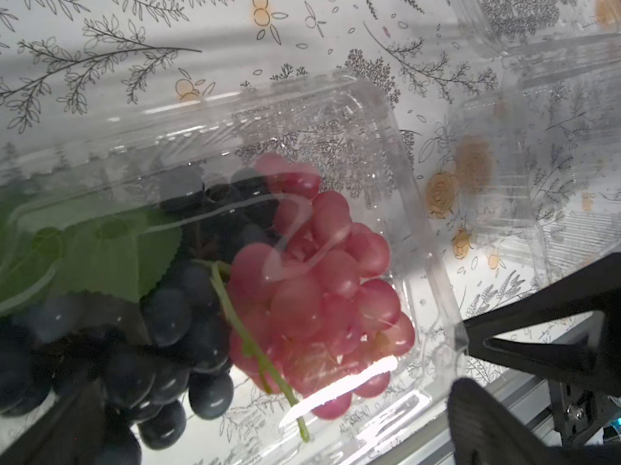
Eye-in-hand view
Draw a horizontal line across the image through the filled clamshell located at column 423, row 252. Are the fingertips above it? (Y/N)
N
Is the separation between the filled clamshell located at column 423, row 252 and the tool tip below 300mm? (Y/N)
Y
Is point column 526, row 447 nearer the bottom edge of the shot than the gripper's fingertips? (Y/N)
Y
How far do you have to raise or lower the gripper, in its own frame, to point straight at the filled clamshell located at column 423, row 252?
down by 74mm
